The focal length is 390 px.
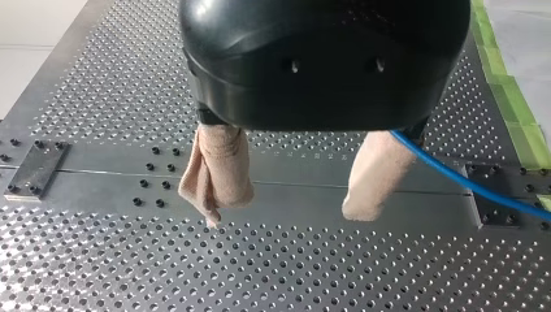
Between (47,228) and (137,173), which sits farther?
(137,173)

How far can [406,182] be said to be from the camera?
550mm

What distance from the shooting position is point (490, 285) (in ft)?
1.50

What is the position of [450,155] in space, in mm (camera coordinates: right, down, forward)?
(249, -19, 581)

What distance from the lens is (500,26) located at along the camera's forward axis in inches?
31.47

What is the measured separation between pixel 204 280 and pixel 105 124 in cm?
31.3

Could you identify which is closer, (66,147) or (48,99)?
(66,147)

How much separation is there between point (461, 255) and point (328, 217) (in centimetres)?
16.6

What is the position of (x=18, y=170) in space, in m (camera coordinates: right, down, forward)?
(-0.362, 0.004, 0.549)

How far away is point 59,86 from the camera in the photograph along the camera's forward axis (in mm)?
669

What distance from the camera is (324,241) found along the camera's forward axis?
490 mm

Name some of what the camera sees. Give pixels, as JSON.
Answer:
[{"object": "cable", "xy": [456, 176]}]

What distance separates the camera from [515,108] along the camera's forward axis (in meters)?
0.65

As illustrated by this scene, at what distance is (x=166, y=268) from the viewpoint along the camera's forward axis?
466mm

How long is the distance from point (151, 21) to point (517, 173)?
70.8 cm

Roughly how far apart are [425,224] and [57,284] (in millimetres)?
448

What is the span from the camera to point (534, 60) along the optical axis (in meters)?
0.73

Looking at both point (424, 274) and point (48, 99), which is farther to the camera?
point (48, 99)
